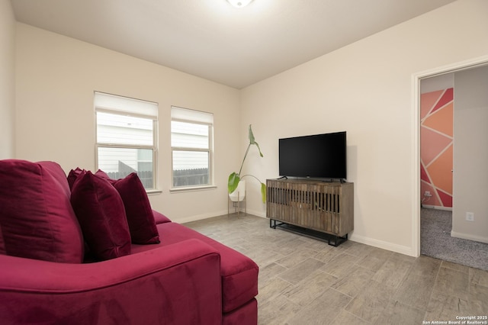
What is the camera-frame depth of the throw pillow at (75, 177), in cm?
143.5
